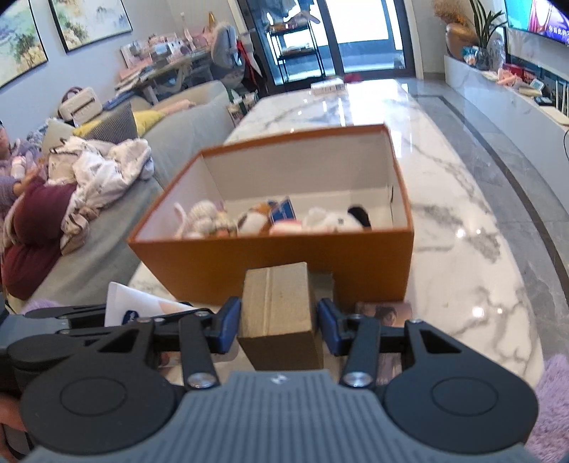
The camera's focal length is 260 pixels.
camera distance the spot at pixel <69, 122> minus the spot at pixel <355, 146>: 28.9 inches.
deeper of the spot at pixel <348, 151> and the spot at pixel <161, 56>: The spot at pixel <161, 56>.
the spot at pixel <156, 128> depth: 49.3 inches.
